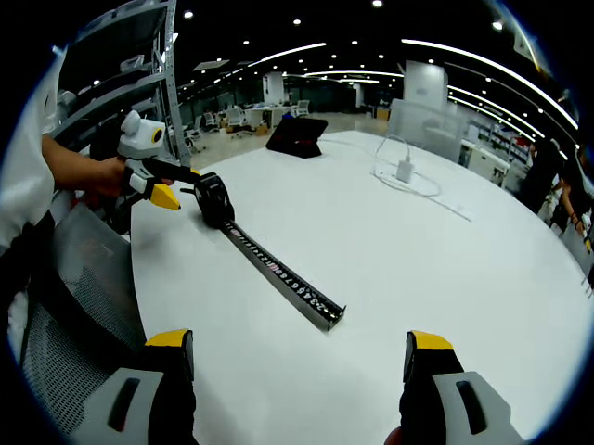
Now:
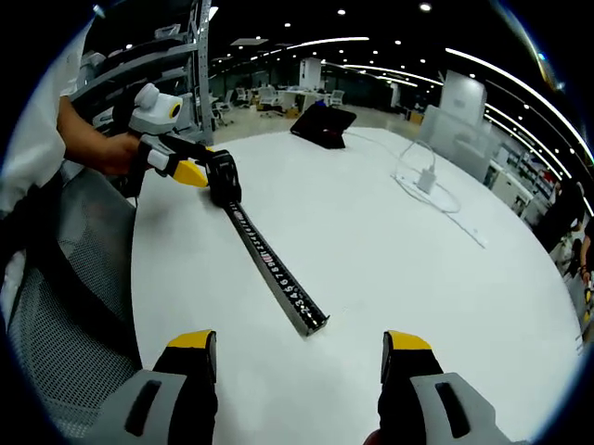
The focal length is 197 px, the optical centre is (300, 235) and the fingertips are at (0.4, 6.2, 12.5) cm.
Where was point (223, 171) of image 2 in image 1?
[213, 192]
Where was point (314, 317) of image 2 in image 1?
[331, 311]
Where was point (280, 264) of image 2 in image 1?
[287, 270]
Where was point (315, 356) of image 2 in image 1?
[339, 347]
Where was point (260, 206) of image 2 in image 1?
[255, 222]
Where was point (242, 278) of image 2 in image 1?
[248, 288]
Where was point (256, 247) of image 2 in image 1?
[260, 258]
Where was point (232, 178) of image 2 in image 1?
[223, 198]
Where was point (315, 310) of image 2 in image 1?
[331, 304]
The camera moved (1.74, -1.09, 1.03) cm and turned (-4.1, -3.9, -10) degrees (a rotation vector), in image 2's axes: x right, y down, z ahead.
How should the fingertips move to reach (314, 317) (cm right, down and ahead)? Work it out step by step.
Match in image 1: (331, 311)
Lens distortion: small
Corrected for the turn = (331, 311) rotated by (4.1, 3.9, 10) degrees = (332, 301)
Shift in x = 332 - 314 = 18 px
Pixels from centre = 332 - 300 = 32 px
Depth = (focal length * move right - pixels from centre * move ahead) / shift = (197 * 1.74 - 32 * 1.03) / 18 = (342.78 - 32.96) / 18 = 309.82 / 18 = 17.2 cm
Right of the camera: about 1.3 cm
Down from the camera: about 7.6 cm
From the fingertips = (right, down, depth) - fingertips = (1.3, 7.6, 17.2) - (0.4, 6.2, 12.5) = (0.9, 1.4, 4.7) cm
Would closing now pinch that exact spot? no
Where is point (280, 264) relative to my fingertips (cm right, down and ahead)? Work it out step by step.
Match in image 1: (287, 270)
Lens distortion: small
Corrected for the turn = (287, 270) rotated by (4.1, 3.9, 10) degrees = (296, 254)
Shift in x = 296 - 280 = 16 px
Pixels from centre = 296 - 300 = -4 px
Depth = (focal length * move right - pixels from centre * move ahead) / shift = (197 * 1.74 - (-4) * 1.03) / 16 = (342.78 - (-4.12)) / 16 = 346.9 / 16 = 21.7 cm
Right of the camera = (x - centre x) * depth / focal length = (280 - 300) * 21.7 / 197 = -2.2 cm
Down from the camera = (y - centre y) * depth / focal length = (264 - 235) * 21.7 / 197 = 3.2 cm
From the fingertips = (right, down, depth) - fingertips = (-2.2, 3.2, 21.7) - (0.4, 6.2, 12.5) = (-2.6, -3.0, 9.2) cm
Would closing now pinch that exact spot? no
